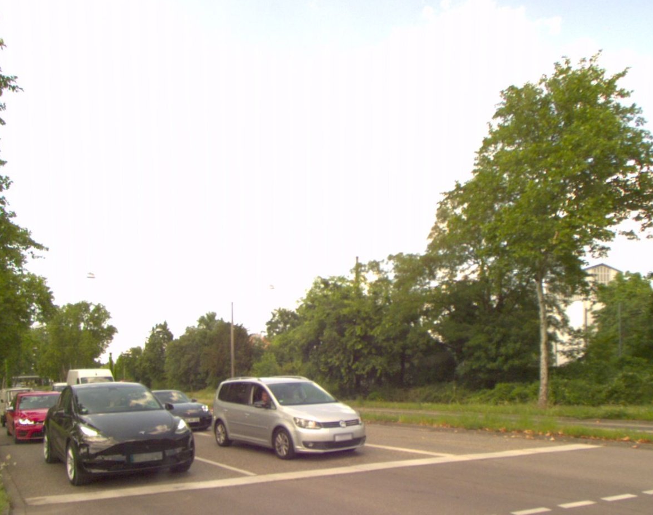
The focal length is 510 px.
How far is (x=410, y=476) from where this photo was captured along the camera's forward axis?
7.82 metres

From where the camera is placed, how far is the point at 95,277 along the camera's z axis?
2961 cm

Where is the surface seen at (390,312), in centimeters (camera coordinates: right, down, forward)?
(370, 327, 3022)

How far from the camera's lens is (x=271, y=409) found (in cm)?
974

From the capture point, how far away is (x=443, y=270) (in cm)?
3317

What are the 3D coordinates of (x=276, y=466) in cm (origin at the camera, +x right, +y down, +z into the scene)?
(-98, 396, 913)

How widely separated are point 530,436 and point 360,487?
246 inches

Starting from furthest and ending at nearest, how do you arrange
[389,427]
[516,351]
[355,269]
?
[355,269], [516,351], [389,427]

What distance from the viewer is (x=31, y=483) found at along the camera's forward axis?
7956 millimetres

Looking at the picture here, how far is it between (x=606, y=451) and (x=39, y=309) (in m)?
39.3

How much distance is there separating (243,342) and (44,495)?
5813 cm

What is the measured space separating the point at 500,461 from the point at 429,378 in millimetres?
23976

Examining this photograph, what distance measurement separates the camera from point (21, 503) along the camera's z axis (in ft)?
21.5

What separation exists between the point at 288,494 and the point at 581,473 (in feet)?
15.9

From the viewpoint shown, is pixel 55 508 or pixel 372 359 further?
pixel 372 359

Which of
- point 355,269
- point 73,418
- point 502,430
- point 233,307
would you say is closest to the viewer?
point 73,418

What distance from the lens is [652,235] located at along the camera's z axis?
72.5ft

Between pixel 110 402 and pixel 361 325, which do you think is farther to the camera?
pixel 361 325

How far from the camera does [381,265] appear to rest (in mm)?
37151

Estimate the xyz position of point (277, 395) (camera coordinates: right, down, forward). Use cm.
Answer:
(-122, 336, 1208)

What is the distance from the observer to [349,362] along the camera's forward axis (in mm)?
33268

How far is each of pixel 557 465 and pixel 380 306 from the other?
951 inches

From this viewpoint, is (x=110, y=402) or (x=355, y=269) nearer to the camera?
(x=110, y=402)
